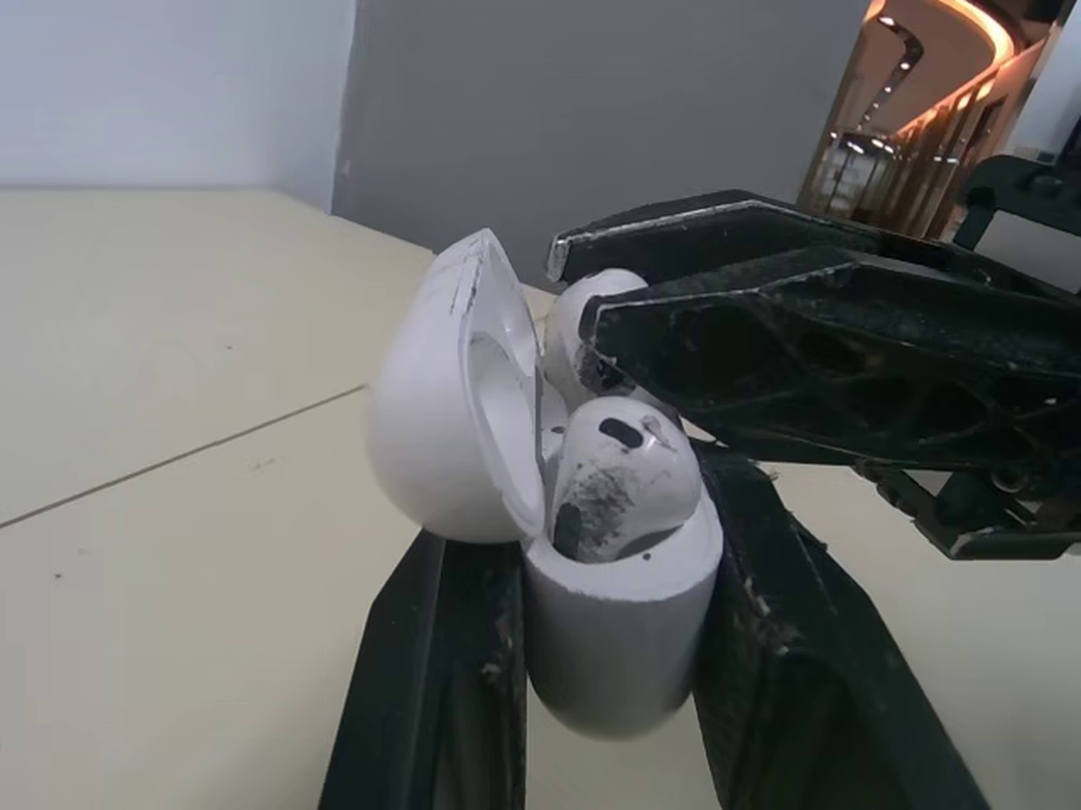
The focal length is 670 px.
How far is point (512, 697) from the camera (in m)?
0.057
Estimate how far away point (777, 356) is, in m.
0.075
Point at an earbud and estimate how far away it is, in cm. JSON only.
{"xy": [629, 480], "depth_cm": 6.4}
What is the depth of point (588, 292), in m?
0.081
